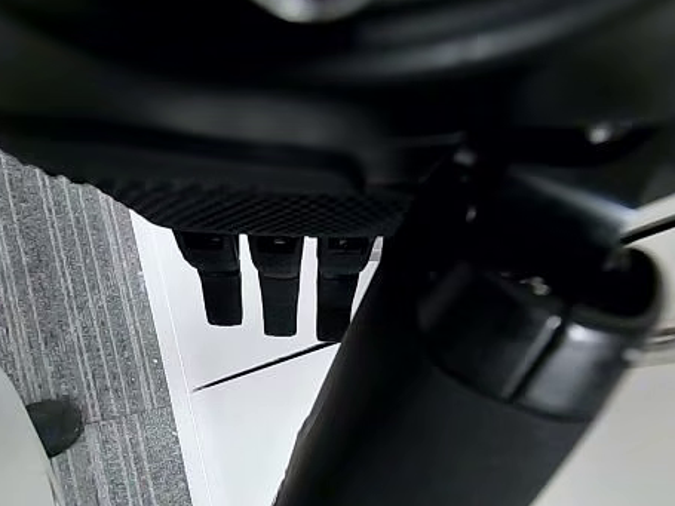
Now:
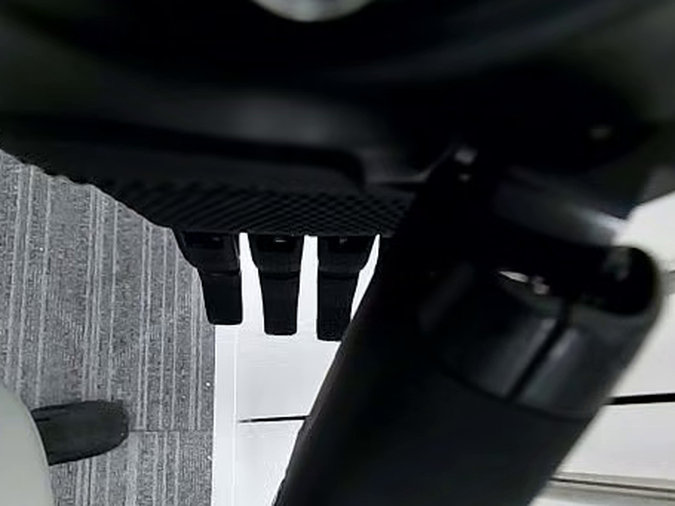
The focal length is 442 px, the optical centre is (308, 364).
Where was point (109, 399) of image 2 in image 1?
[54, 397]
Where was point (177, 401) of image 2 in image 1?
[127, 384]
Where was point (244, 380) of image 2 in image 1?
[187, 349]
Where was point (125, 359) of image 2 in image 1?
[60, 353]
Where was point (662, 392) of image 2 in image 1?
hidden
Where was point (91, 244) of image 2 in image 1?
out of view
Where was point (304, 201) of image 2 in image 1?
on the gripper
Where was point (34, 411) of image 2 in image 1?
out of view
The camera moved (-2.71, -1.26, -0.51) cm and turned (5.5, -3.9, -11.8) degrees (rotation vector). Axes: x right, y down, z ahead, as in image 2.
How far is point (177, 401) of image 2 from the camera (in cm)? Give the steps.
Match in image 1: (127, 384)
Lens distortion: small
Corrected for the turn = (127, 384) rotated by (-5.5, 3.9, 11.8) degrees = (156, 392)
Disparity in x = 156 - 177 = -21 px
Pixels from centre = 156 - 308 = -152 px
Depth = (focal length * move right - pixels from centre * move ahead) / disparity = (442 * (-2.71) - (-152) * (-0.51)) / (-21) = (-1197.82 - 77.52) / (-21) = -1275.34 / (-21) = 60.7 cm
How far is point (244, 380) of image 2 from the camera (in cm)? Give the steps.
Match in image 1: (187, 349)
Lens distortion: small
Corrected for the turn = (187, 349) rotated by (-5.5, 3.9, 11.8) degrees = (220, 370)
Disparity in x = 220 - 244 = -24 px
Pixels from centre = 220 - 308 = -88 px
Depth = (focal length * move right - pixels from centre * move ahead) / disparity = (442 * (-2.71) - (-88) * (-0.51)) / (-24) = (-1197.82 - 44.88) / (-24) = -1242.7 / (-24) = 51.8 cm
